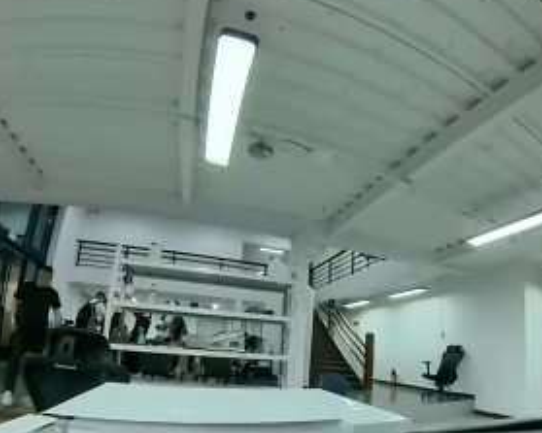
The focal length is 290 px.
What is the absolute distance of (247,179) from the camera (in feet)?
11.18

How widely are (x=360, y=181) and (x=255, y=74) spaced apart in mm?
1626

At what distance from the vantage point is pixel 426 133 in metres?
2.42

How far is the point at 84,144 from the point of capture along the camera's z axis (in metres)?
2.89

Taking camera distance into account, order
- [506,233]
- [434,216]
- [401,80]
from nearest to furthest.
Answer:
[401,80] → [506,233] → [434,216]

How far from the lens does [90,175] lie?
133.67 inches

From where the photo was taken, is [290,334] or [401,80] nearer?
[401,80]

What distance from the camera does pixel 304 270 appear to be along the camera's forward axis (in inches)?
150.24

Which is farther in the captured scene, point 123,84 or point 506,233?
point 506,233

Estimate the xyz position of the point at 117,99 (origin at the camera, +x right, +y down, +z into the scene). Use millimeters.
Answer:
(-1239, -994, 2397)

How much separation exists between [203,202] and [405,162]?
8.087ft

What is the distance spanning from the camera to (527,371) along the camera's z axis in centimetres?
314.5

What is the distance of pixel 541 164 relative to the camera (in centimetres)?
231.2

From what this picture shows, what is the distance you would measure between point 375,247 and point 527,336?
9.909 ft

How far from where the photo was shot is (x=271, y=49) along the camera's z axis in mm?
1966

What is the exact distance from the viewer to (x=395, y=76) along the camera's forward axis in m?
2.00

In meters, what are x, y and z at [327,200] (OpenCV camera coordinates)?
(0.689, -0.209, 3.698)

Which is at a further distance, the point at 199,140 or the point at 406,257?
the point at 406,257

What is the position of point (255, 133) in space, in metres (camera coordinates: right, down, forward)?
(-0.143, -0.743, 2.724)

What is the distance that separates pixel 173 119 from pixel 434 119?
2.13 meters

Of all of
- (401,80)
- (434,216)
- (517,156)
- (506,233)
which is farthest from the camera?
(434,216)

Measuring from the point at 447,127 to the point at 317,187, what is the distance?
1549 millimetres

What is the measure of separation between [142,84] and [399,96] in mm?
1894
